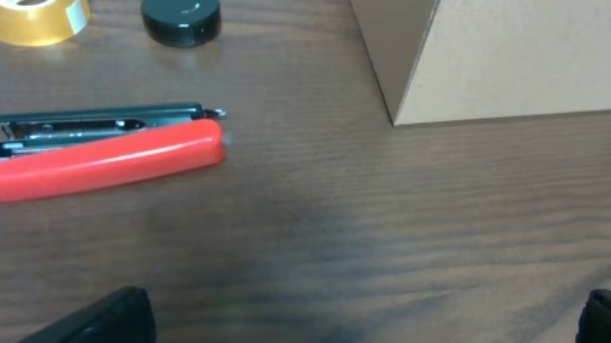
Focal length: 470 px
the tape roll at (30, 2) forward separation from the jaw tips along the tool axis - 8.2 inches
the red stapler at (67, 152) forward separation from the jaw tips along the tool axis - 4.5 inches
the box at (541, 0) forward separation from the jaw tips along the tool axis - 6.0 inches
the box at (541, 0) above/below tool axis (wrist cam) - up 1.6 inches
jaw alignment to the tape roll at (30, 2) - left 7.6 inches; up 1.3 inches
